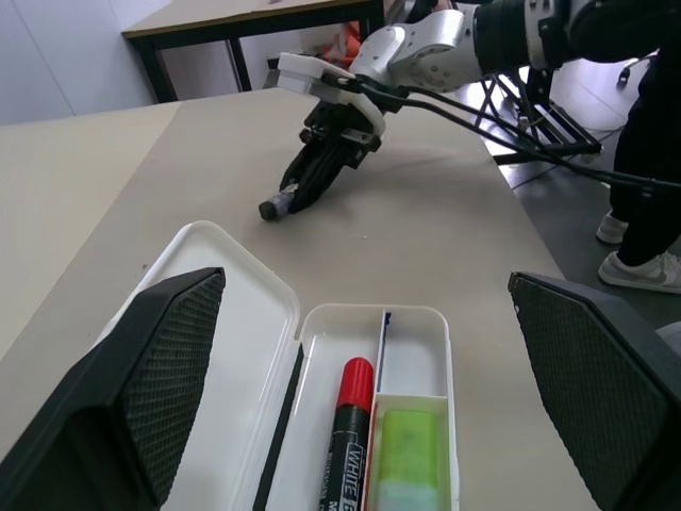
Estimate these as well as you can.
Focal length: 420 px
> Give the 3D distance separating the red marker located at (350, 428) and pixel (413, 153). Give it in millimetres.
307
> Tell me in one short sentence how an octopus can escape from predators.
An octopus can squirt a cloud of ink and jet away.
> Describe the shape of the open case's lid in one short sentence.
The lid is a shallow rectangle with rounded corners.
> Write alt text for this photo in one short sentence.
An open white case holding a marker and a green item lies between gripper jaws, with a robot arm beyond.
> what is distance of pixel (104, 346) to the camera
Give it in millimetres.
63
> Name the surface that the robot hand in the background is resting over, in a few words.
A light-coloured tabletop.
